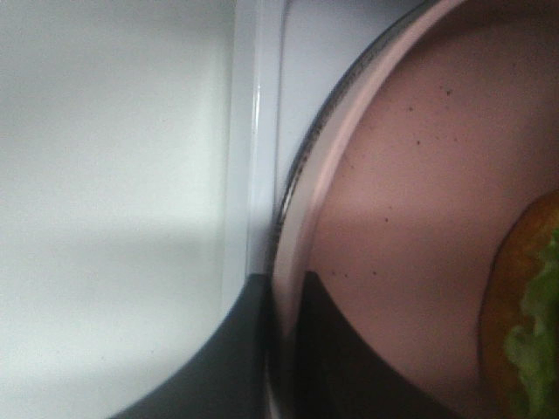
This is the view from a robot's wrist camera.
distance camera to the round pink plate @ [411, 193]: 13.8 centimeters
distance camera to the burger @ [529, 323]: 14.0 centimeters
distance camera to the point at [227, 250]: 17.6 centimeters
